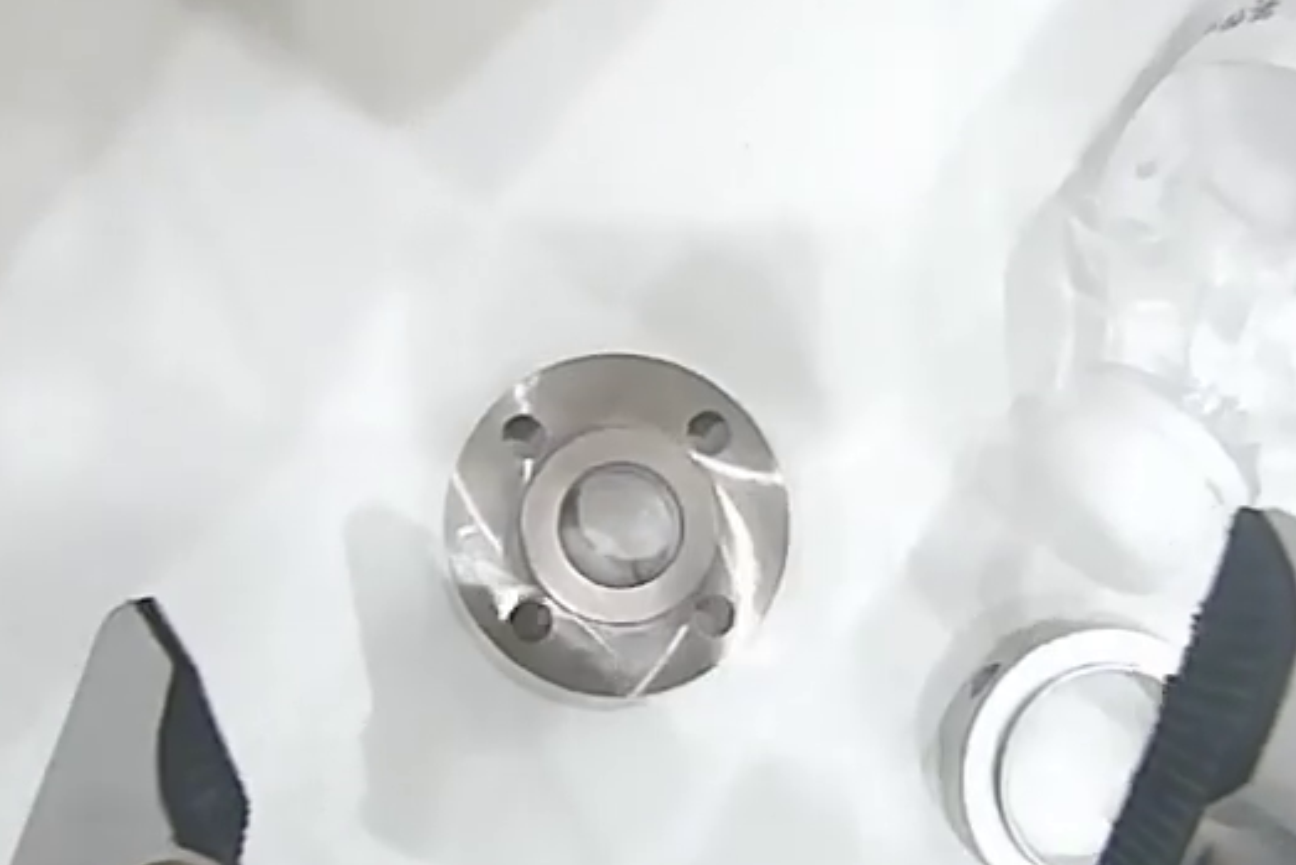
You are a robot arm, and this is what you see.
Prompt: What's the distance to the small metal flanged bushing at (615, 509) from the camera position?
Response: about 19.6 centimeters

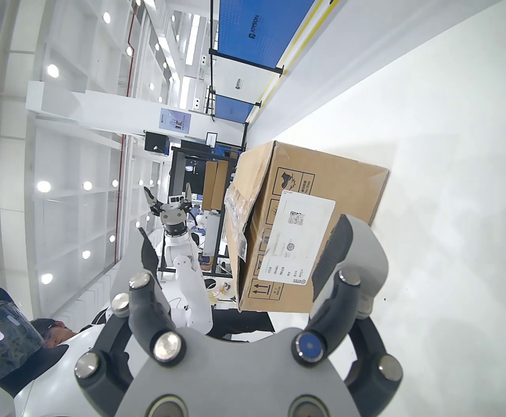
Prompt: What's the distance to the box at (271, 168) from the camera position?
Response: about 22.2 centimeters

